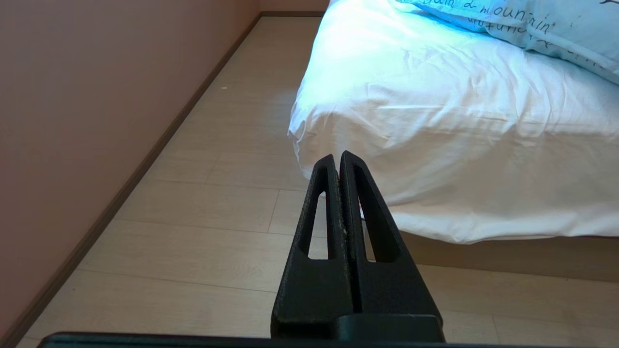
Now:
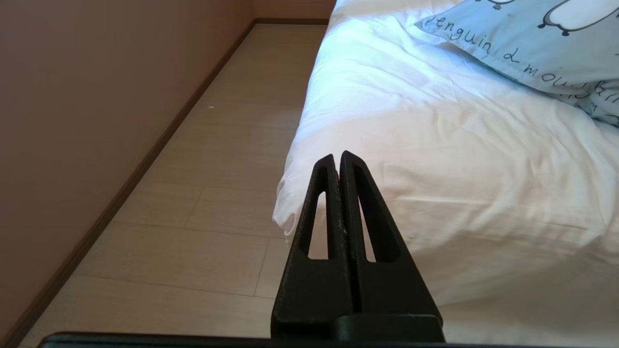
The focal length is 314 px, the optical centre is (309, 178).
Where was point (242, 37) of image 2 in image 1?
[249, 28]
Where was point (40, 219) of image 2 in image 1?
[90, 168]
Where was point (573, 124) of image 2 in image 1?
[507, 58]
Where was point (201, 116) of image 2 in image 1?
[215, 96]
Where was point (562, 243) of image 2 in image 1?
[491, 132]
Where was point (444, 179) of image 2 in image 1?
[410, 92]
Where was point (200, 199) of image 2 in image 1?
[218, 161]
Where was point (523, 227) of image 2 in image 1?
[464, 122]
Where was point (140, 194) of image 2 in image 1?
[165, 157]
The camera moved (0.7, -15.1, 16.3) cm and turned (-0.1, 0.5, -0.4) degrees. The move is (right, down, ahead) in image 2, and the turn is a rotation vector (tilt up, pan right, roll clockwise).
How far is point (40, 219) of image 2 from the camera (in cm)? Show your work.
In image 1: (90, 168)
Lens distortion: small
Without the rotation = (90, 168) rotated by (0.1, -0.5, 0.4) degrees = (86, 166)
Disparity in y = 166 - 219 = -53 px
Pixels from centre = 166 - 178 = -12 px
Depth = (focal length * move down - pixels from centre * move ahead) / disparity = (314 * (-15.1) - (-12) * 16.3) / (-53) = (-4741.4 - (-195.6)) / (-53) = -4545.8 / (-53) = 85.8 cm
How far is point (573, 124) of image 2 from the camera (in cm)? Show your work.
In image 1: (507, 58)
Lens distortion: small
Without the rotation = (507, 58) rotated by (0.1, -0.5, 0.4) degrees = (504, 59)
Disparity in x = 504 - 573 = -69 px
Pixels from centre = 504 - 309 = 195 px
Depth = (focal length * move right - pixels from centre * move ahead) / disparity = (314 * 0.7 - 195 * 16.3) / (-69) = (219.8 - 3178.5) / (-69) = -2958.7 / (-69) = 42.9 cm
